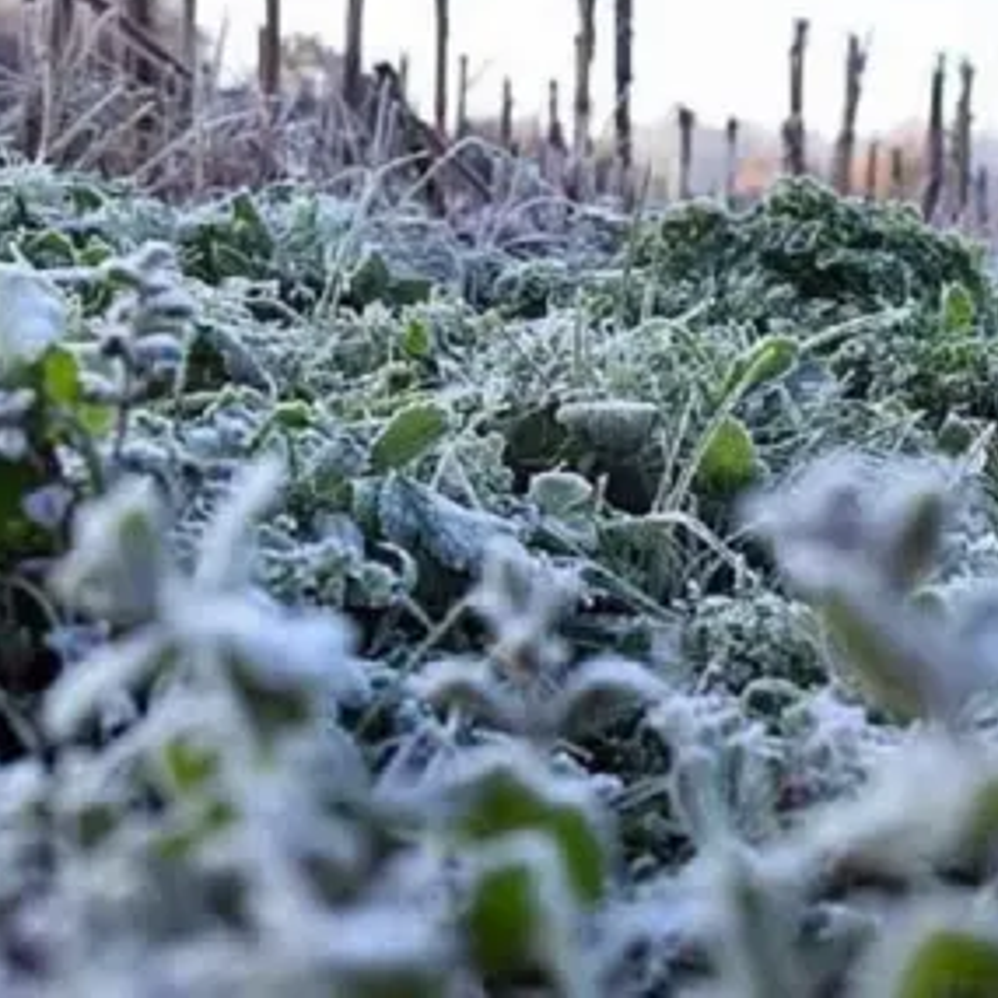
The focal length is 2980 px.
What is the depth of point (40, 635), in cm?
56.8
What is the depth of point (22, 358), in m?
0.575
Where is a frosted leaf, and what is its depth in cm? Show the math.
Position in the image: (117, 555)
Edges: (103, 618), (141, 477)
Size in the image = sqrt((141 - 103)^2 + (618 - 477)^2) = 146 px
True size ≈ 2.0 cm
Depth = focal length * true size / size in the image = 2980 * 2.0 / 146 = 40.8 cm
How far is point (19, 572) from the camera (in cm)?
56.6
